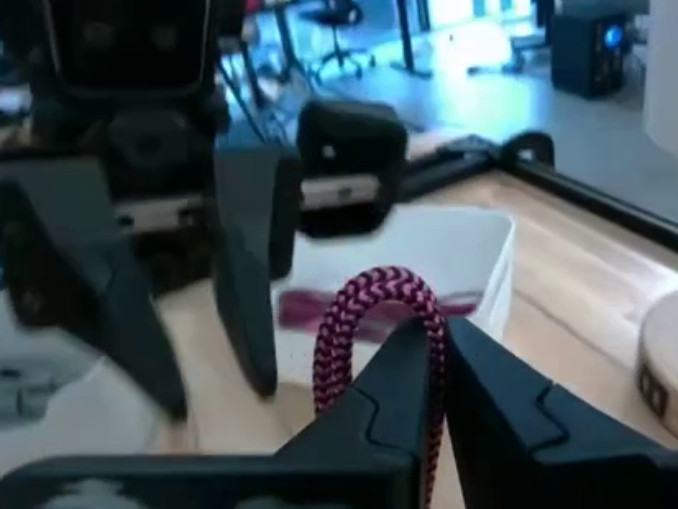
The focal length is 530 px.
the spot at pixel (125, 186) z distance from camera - 17.8 cm
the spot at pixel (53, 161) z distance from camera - 16.1 cm
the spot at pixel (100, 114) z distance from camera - 17.4 cm
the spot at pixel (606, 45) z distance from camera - 307.5 cm
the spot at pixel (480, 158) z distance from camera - 63.2 cm
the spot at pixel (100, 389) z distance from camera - 33.9 cm
